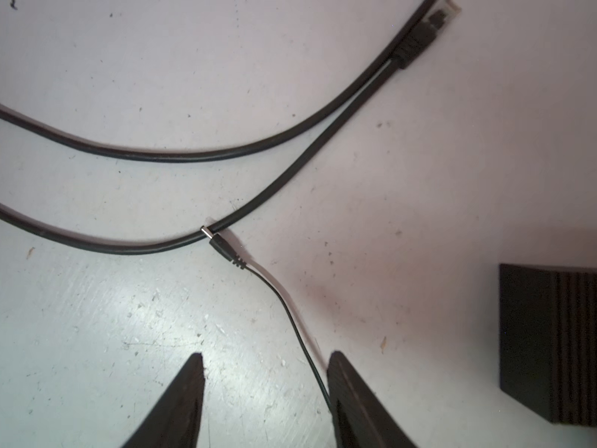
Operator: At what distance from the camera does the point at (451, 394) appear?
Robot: Around 0.159 metres
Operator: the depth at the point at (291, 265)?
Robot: Around 0.159 metres
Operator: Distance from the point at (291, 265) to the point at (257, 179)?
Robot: Around 0.056 metres
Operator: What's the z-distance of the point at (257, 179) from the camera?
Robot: Around 0.161 metres
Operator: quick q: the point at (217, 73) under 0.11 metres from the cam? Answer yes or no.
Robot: No
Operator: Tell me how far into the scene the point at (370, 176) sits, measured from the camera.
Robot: Around 0.163 metres
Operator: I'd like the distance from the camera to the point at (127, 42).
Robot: Around 0.162 metres
